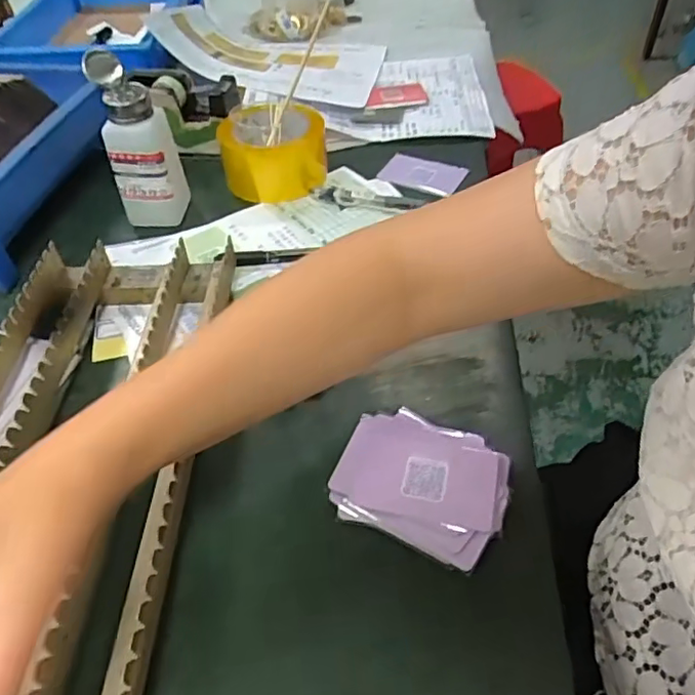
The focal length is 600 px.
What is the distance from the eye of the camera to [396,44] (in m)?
0.85

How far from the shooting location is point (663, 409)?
0.30m

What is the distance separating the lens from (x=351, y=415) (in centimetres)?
42.9

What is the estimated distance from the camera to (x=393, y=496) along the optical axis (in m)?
0.37

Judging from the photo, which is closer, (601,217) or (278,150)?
(601,217)

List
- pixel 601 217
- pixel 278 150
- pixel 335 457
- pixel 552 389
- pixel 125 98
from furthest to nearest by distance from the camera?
1. pixel 552 389
2. pixel 278 150
3. pixel 125 98
4. pixel 335 457
5. pixel 601 217

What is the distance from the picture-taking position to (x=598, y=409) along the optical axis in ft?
4.35

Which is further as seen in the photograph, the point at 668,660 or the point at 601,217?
the point at 668,660

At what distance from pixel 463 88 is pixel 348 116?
16.7 cm

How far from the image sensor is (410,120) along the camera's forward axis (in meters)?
0.71

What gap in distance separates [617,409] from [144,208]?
1.11m

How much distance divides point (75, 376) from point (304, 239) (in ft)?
0.77

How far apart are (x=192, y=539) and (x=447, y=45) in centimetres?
76.0

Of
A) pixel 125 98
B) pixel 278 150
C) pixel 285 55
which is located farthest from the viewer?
pixel 285 55

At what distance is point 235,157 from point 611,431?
1.463 ft

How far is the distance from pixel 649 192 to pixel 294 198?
425 millimetres

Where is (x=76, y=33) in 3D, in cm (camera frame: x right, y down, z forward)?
(-39.9, -46.2, 88.9)

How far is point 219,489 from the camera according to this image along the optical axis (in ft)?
1.27

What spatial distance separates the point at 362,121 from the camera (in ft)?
2.32

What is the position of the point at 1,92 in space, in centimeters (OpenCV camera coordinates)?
(-32.8, -24.1, 57.2)

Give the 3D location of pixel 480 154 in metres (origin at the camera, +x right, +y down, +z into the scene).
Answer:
(0.147, -0.215, 0.671)

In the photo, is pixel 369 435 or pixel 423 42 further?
pixel 423 42

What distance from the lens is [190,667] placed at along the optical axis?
0.33m
